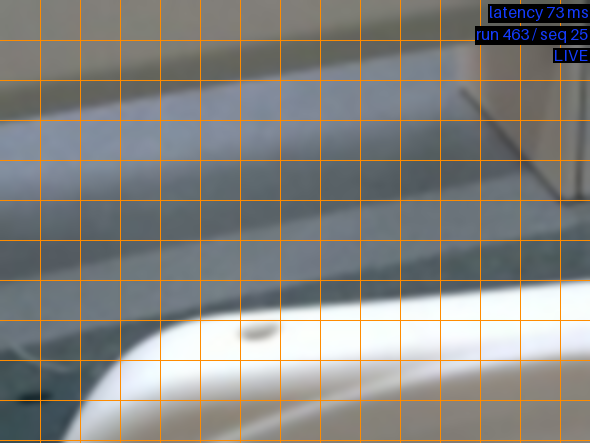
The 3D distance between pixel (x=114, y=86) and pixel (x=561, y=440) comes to 154cm.
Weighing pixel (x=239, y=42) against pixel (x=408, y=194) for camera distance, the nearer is pixel (x=239, y=42).
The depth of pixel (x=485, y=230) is 173cm.
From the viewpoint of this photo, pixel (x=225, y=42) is 155cm away.
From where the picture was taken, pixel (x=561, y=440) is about 7cm away.
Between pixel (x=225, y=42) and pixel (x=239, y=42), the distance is 2cm.
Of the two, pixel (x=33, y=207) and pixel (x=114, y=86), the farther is pixel (x=33, y=207).
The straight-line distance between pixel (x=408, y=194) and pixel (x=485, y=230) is 20cm.
